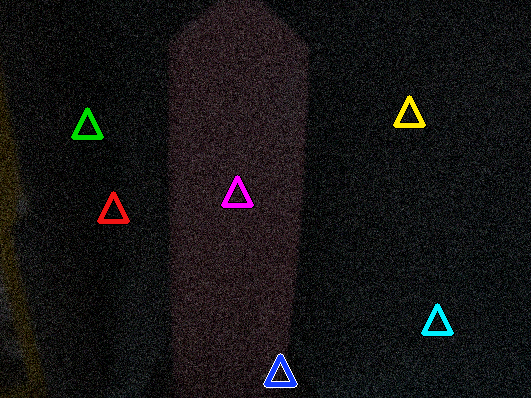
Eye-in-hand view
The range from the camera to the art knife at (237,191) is 6.3 centimeters.
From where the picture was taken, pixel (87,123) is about 6.3 centimeters away.
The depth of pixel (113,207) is 7.2 centimeters.
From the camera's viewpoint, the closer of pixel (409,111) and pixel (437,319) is pixel (409,111).
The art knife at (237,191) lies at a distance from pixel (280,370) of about 4.2 centimeters.
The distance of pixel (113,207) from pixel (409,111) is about 6.6 centimeters.
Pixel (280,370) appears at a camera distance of 7.7 centimeters.
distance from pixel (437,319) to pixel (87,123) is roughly 10.0 centimeters
